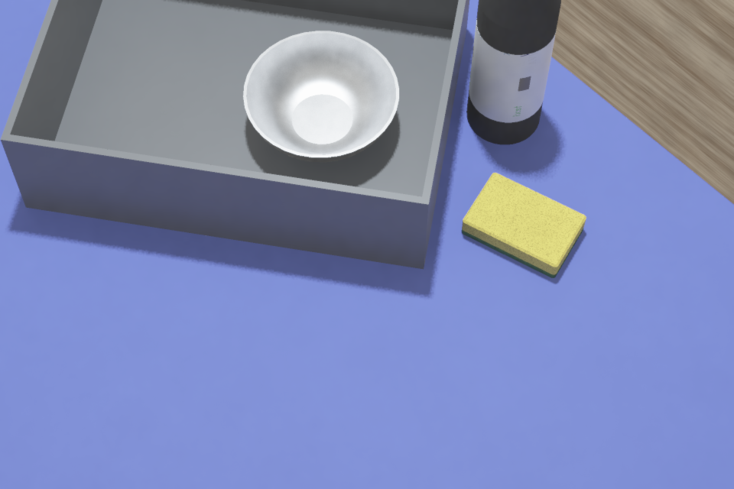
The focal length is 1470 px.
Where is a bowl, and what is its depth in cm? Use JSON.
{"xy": [321, 95], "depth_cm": 152.3}
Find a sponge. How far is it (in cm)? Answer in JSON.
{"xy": [523, 225], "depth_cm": 142.5}
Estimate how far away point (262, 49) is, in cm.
155.8
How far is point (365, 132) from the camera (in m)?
1.492
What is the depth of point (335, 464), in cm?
132.7
